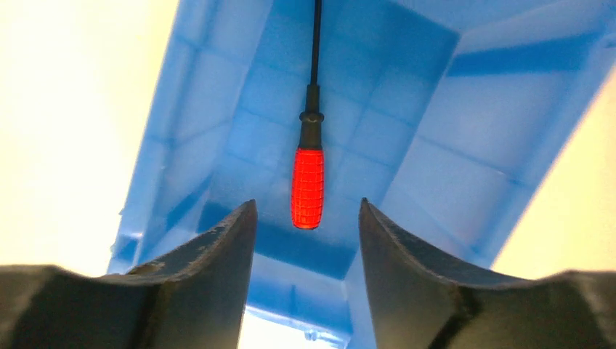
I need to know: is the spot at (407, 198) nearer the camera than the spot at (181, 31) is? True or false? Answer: false
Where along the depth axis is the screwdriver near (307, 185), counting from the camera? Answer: around 213 mm
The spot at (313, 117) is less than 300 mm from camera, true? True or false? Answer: true
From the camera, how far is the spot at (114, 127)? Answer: around 217 mm
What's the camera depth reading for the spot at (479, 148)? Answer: around 157 mm
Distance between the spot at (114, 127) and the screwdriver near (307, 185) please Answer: around 141 mm
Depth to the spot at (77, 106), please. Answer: around 212 mm
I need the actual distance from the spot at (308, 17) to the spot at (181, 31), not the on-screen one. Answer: around 123 mm
